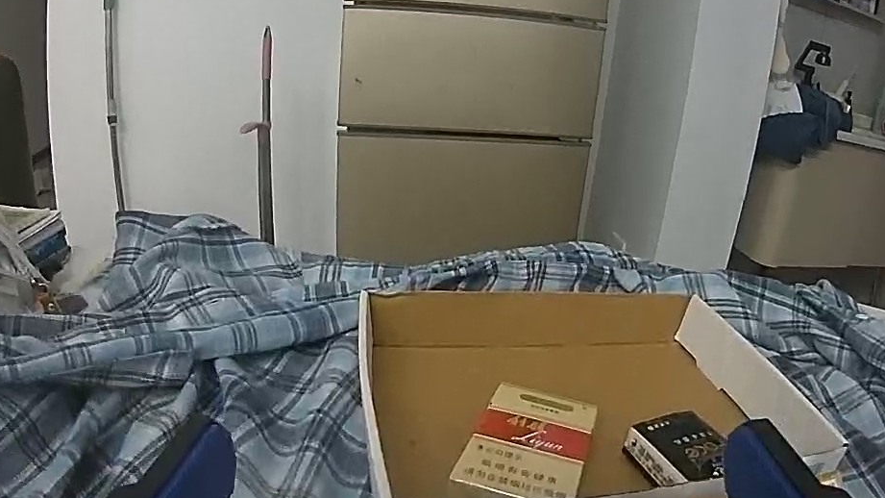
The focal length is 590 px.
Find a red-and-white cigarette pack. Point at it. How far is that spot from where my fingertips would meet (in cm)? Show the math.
Where the fingertips would meet: pixel (479, 406), depth ≈ 13.1 cm
Red-and-white cigarette pack: pixel (525, 444), depth ≈ 27.1 cm
Forward = object depth - fingertip depth = 27.1 - 13.1 = 14.0 cm
Right of the fingertips ≈ 2.1 cm
Down from the fingertips ≈ 5.7 cm
Straight-line distance = √(forward² + right² + down²) = √(14.0² + 2.1² + 5.7²) = 15.3 cm
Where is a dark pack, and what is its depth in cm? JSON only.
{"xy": [678, 444], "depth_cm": 28.2}
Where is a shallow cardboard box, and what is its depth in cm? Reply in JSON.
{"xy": [712, 348], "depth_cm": 38.6}
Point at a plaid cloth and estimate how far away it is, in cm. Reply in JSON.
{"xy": [1, 420], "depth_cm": 21.7}
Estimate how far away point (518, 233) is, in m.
1.264
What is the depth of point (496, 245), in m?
1.268
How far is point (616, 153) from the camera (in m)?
1.667
